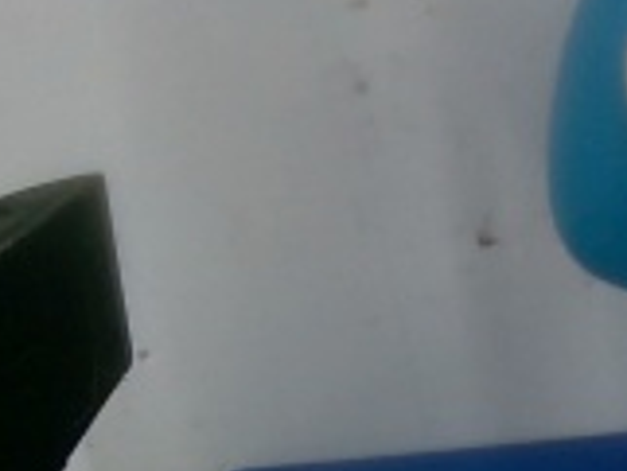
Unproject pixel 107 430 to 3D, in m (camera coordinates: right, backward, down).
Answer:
(-0.087, -0.394, 0.084)

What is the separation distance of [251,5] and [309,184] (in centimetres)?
7.3

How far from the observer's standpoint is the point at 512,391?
0.335m

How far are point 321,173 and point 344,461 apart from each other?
0.397 feet

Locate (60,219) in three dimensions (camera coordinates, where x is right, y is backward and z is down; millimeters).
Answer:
(-25, -90, -2)

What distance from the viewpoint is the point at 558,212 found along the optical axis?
0.595 feet

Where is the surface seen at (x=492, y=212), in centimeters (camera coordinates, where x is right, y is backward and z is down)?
(6.9, -32.0, -0.9)

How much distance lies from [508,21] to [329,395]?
168mm

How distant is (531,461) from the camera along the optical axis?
1.050ft

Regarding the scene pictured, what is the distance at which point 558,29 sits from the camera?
297 millimetres

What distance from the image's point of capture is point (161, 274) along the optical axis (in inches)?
14.51

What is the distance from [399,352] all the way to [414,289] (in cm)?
2.7

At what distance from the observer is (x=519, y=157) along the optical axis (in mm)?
312

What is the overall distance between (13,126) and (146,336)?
103mm

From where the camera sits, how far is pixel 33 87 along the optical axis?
1.198ft

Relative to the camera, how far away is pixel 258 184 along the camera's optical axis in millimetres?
346

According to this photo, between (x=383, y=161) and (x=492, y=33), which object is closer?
(x=492, y=33)

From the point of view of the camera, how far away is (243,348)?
365mm

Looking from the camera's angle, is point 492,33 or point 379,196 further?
point 379,196

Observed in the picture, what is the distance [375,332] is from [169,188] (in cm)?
10.2
